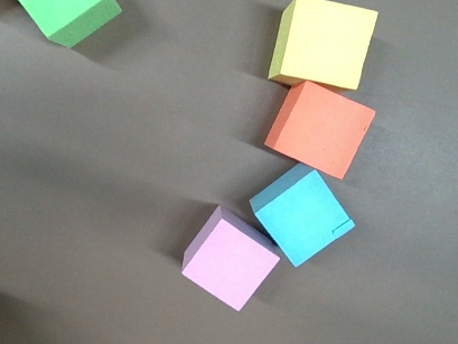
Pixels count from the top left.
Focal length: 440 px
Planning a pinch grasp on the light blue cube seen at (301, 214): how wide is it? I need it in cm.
I'd put it at 6 cm.
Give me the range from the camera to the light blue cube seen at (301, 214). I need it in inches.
About 14 in from the camera.
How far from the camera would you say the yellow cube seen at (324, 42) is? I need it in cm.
Maybe 33 cm.
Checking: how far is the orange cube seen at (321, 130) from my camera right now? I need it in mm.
I'd estimate 343 mm.
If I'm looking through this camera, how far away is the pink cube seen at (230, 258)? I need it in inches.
14 in or so.
